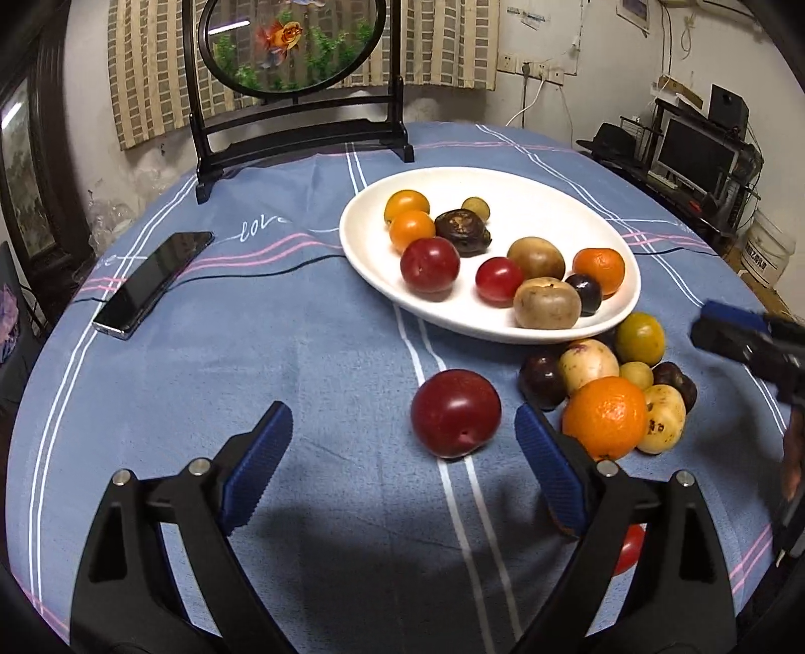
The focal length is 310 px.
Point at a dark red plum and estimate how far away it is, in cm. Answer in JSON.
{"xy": [456, 413], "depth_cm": 12.1}
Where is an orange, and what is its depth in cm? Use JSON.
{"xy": [604, 418], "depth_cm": 10.9}
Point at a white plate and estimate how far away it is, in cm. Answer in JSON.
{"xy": [363, 242], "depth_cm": 23.7}
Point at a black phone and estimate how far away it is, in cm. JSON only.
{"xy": [154, 282], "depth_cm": 22.5}
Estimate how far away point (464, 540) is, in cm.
10.9
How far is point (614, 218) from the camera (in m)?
0.320
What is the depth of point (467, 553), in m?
0.104
